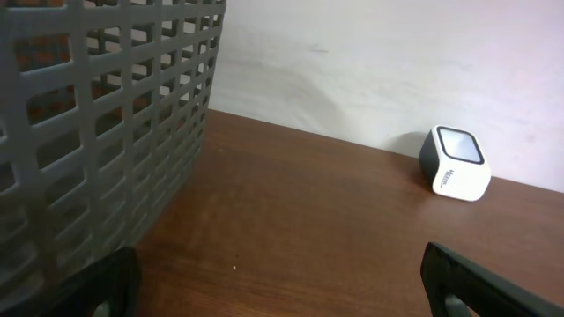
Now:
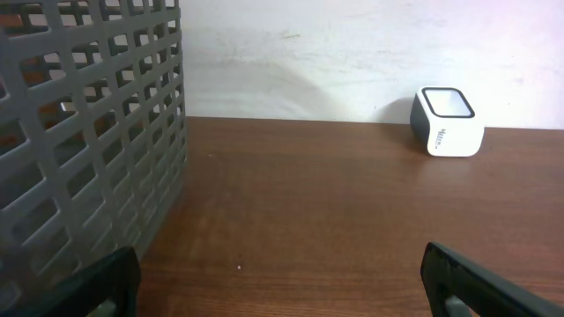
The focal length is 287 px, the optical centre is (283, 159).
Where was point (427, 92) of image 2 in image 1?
[442, 130]
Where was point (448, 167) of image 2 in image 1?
[449, 208]
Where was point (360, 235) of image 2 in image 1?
[357, 258]
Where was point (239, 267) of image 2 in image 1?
[234, 267]
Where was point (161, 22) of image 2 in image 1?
[209, 14]
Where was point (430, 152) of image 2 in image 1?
[434, 190]
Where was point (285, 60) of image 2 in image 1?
[309, 72]
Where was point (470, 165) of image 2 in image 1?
[469, 210]
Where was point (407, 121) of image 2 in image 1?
[416, 155]
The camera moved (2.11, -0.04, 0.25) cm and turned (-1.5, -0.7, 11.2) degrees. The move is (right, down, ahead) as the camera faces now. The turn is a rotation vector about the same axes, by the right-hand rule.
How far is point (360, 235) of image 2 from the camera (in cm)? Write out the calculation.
Match in image 1: (357, 258)
Lens distortion: small
Without the rotation = (357, 258) rotated by (1.5, 0.7, -11.2) degrees = (377, 234)
Parallax in x = 377 - 360 = 17 px
Pixels from centre = 377 - 283 = 94 px
Depth = (focal length * move right - pixels from centre * move ahead) / parallax = (287 * 2.11 - 94 * 0.25) / 17 = (605.57 - 23.5) / 17 = 582.07 / 17 = 34.2 cm
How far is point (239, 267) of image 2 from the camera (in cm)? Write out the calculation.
Match in image 1: (234, 267)
Lens distortion: small
Without the rotation = (234, 267) rotated by (1.5, 0.7, -11.2) degrees = (259, 265)
Parallax in x = 259 - 239 = 20 px
Pixels from centre = 259 - 283 = -24 px
Depth = (focal length * move right - pixels from centre * move ahead) / parallax = (287 * 2.11 - (-24) * 0.25) / 20 = (605.57 - (-6)) / 20 = 611.57 / 20 = 30.6 cm
